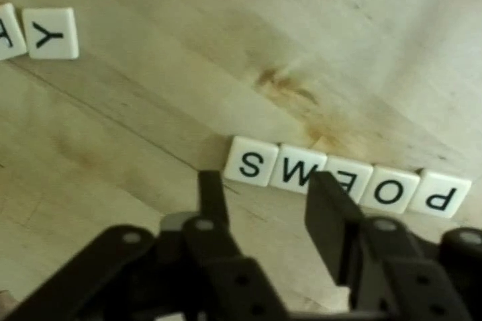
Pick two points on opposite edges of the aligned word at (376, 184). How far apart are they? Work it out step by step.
Actual size ≈ 9.4 cm
Edge pixels: (228, 158), (463, 200)
Size in pixels = √((463 − 228)² + (200 − 158)²) = 239 px
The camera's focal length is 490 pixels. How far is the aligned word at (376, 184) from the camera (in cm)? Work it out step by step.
Depth = focal length × actual size ÷ size in pixels = 490 × 9.4 ÷ 239 = 19.3 cm
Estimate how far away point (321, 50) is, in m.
0.18
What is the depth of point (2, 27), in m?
0.18
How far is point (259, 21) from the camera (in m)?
0.17
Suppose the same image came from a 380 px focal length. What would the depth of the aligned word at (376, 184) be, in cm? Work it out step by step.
Depth = focal length × actual size ÷ size in pixels = 380 × 9.4 ÷ 239 = 14.9 cm
